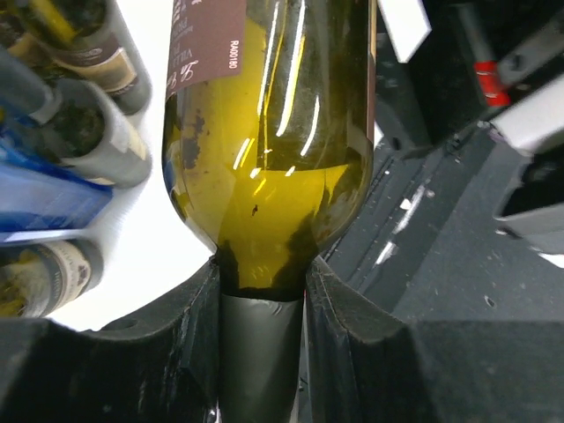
In the actual world, point (x=357, y=103) is how far from point (x=222, y=349) (mm)?
93 millimeters
How far into the scene is point (x=222, y=349), counting from the camera (mm)?
117 millimeters
Is point (x=2, y=315) nearer the camera than point (x=193, y=311), or is it the reverse?
Point (x=193, y=311)
